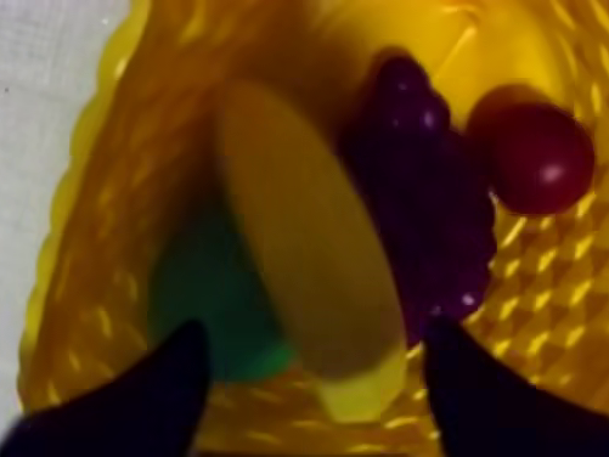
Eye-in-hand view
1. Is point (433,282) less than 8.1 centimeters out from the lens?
Nope.
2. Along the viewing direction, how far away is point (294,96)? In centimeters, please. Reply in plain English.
Point (294,96) has a depth from the camera of 16.9 centimeters.
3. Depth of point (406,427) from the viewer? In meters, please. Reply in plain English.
Point (406,427) appears at a camera distance of 0.192 meters.
